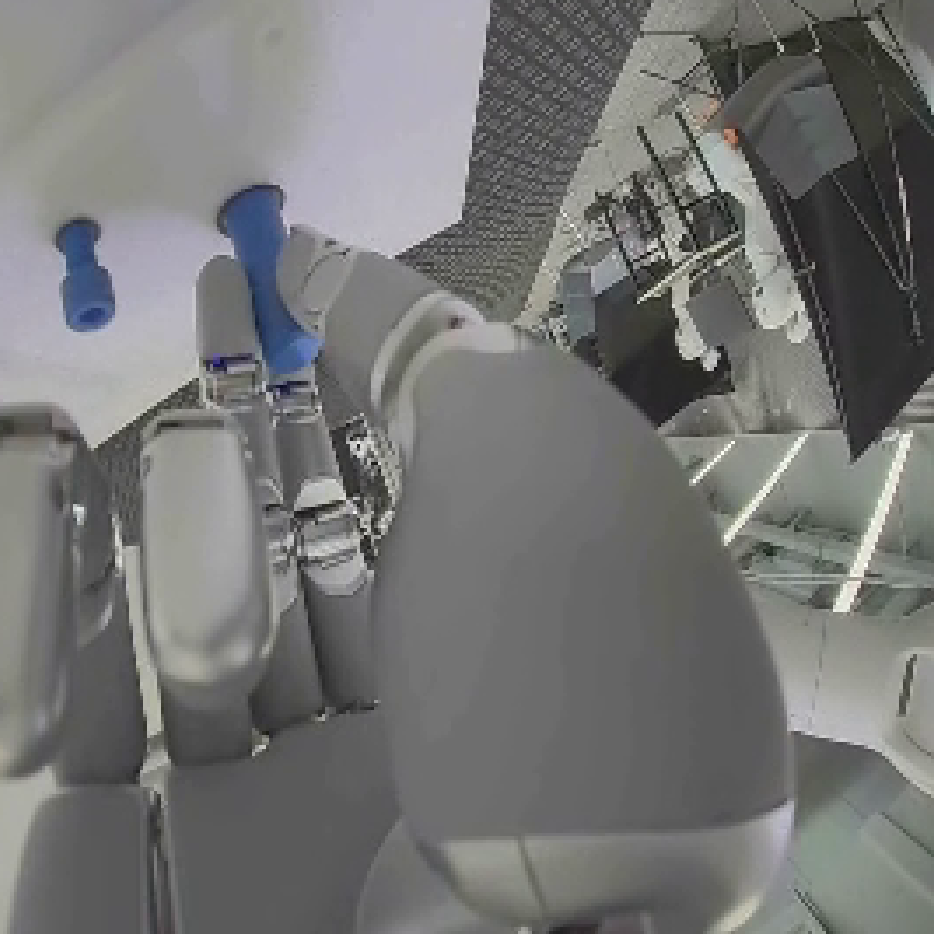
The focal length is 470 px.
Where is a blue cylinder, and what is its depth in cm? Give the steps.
Pixel: (89, 292)
Edges: (78, 222), (92, 330)
Apparent size = √((92 − 78)² + (330 − 222)²) = 109 px
Real size ≈ 2.2 cm
Distance from the camera = focal length × real size / apparent size = 470 × 2.2 / 109 = 9.5 cm
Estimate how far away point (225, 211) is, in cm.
12.4
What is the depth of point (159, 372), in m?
0.197
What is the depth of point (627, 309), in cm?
220.8
